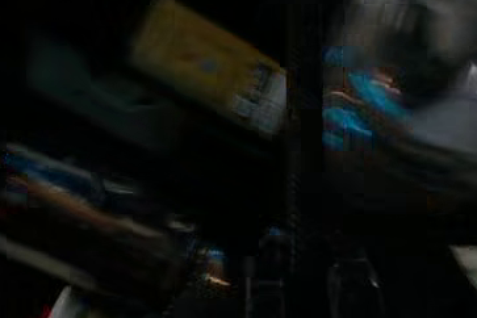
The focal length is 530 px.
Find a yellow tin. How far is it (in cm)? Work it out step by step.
Pixel: (214, 62)
Edges: (195, 101), (233, 35)
Apparent span = √((233 − 195)² + (101 − 35)²) = 76 px
Physical span ≈ 6.6 cm
Distance from the camera = focal length × physical span / apparent span = 530 × 6.6 / 76 = 46.0 cm
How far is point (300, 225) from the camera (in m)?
0.096
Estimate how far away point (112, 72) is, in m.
0.428
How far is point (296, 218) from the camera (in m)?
0.097
